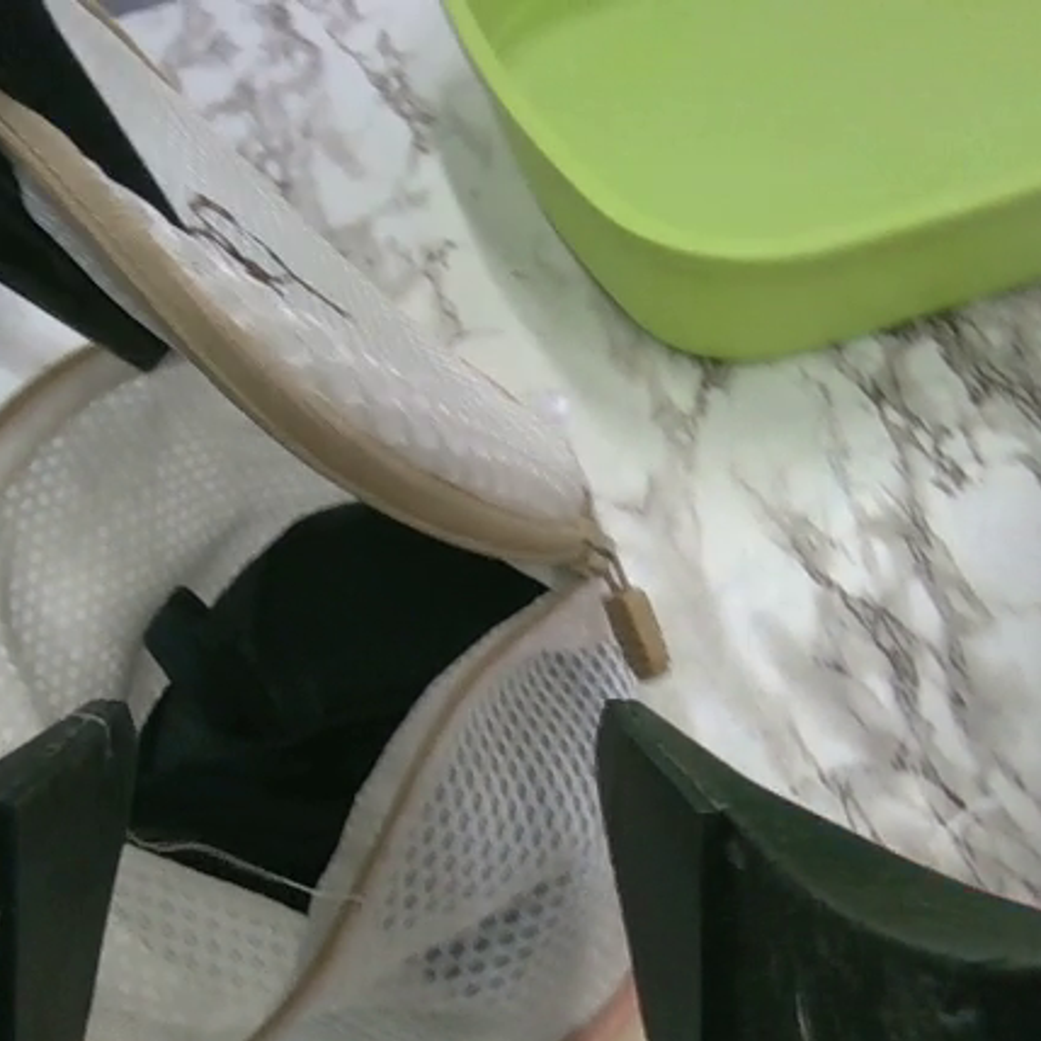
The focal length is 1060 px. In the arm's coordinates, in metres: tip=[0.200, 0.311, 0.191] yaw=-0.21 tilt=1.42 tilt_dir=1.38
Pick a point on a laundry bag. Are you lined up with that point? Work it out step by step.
Laundry bag: pixel (382, 947)
Where the gripper would land if it went straight down: (385, 779)
Offset right in the picture: about -0.005 m
Offset up in the picture: about -0.020 m
Picture right, in the arm's axes = (cos(yaw), sin(yaw)) = (cos(-0.21), sin(-0.21)) = (0.978, -0.208)
Picture up, in the arm's axes = (-sin(yaw), cos(yaw)) = (0.208, 0.978)
Move = offset right * picture right + offset up * picture up = -0.005 * (0.978, -0.208) + (-0.020) * (0.208, 0.978) = (-0.009, -0.019) m
Target = tip + move = (0.200, 0.311) + (-0.009, -0.019) = (0.191, 0.292) m
Distance to move = sqrt((-0.009)^2 + (-0.019)^2) = 0.021 m
Lined up (within 0.02 m)? 0.021 >= 0.02, so no
